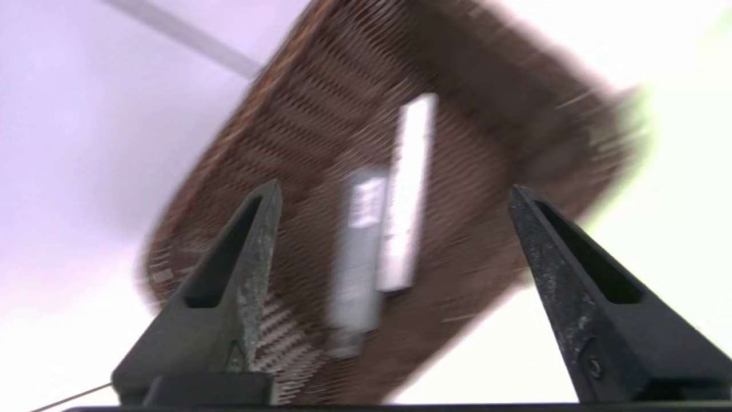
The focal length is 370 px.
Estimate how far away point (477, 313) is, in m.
0.186
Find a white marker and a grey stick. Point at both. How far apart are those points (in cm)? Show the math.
White marker: pixel (408, 189), depth ≈ 29.1 cm
Grey stick: pixel (357, 258), depth ≈ 29.2 cm
Gap in the image plane ≈ 6.7 cm
Depth gap = 29.2 - 29.1 = 0.1 cm
Straight-line distance = sqrt(gap in the image plane^2 + depth gap^2) = sqrt(6.7^2 + 0.1^2) = 6.7 cm
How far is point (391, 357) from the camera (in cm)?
22.4
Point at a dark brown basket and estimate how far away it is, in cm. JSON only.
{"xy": [457, 126], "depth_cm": 28.2}
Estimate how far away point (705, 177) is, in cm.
22.7
